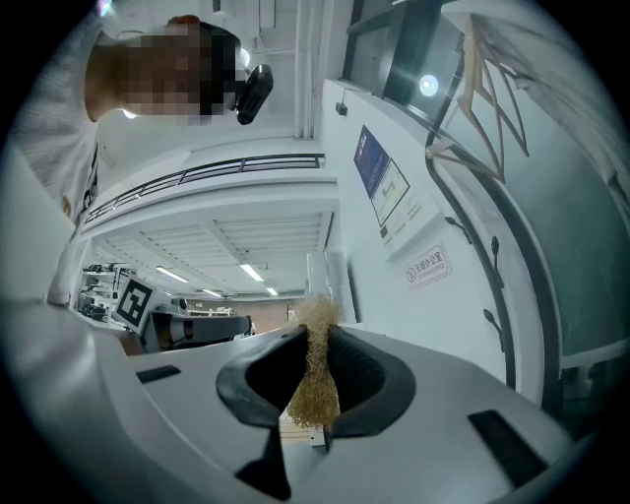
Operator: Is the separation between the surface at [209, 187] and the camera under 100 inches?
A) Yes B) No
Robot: A
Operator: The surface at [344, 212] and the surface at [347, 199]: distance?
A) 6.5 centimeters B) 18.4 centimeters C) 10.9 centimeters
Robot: B
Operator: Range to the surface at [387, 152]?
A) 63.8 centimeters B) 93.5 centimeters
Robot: A
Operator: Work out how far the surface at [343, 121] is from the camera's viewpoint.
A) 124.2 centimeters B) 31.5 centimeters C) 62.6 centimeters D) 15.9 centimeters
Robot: A
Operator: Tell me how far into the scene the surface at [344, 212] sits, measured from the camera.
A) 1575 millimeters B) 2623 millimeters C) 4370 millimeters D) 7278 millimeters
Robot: A
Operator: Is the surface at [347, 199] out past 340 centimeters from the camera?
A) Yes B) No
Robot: B
